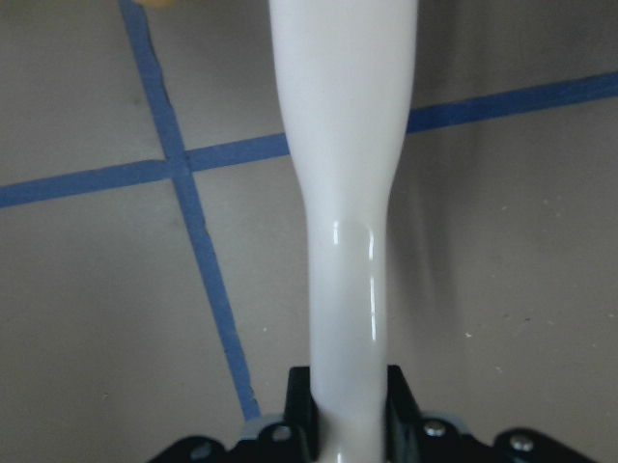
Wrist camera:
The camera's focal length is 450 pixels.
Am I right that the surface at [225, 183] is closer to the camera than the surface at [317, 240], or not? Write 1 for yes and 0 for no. 0
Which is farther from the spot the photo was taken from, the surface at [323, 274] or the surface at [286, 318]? surface at [286, 318]
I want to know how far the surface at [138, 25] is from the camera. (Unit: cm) 18.0
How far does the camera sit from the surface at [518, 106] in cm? 18.9
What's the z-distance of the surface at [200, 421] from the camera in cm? 25.8
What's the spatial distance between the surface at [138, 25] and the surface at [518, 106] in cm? 16.0
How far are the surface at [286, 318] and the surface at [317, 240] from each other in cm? 10.9
